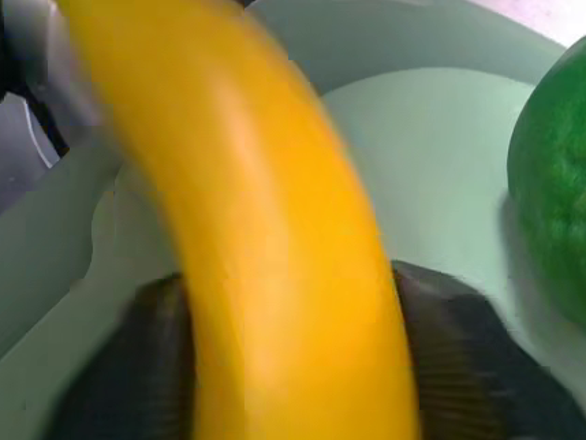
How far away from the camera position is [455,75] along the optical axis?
14.5 centimetres

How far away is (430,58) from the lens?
0.486 feet

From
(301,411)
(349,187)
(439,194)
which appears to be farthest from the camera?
(439,194)

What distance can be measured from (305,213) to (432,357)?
27 mm

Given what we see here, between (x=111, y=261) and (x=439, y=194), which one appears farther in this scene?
(x=439, y=194)

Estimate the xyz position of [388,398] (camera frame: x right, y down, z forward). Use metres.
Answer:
(0.013, 0.025, 0.076)

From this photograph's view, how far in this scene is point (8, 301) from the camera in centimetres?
9.8

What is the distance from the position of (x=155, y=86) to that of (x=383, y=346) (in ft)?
0.185

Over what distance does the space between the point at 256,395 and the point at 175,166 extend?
3.9 cm

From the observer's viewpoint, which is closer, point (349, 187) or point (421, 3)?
point (349, 187)

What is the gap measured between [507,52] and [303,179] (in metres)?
0.101

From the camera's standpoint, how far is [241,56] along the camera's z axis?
94mm

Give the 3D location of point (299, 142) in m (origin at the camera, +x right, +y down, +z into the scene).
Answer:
(0.001, -0.013, 0.090)

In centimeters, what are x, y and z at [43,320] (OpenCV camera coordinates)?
(-4.7, 1.9, 9.6)

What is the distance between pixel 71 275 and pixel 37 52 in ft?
0.704

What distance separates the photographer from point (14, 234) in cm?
10.5

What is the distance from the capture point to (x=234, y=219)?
0.261ft

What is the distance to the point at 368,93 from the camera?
0.136 meters

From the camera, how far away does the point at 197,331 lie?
79mm

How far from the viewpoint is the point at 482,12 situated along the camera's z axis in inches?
6.55

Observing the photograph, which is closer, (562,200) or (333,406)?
(333,406)

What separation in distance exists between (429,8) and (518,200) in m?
0.080

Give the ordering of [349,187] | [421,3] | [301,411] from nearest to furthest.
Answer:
[301,411], [349,187], [421,3]
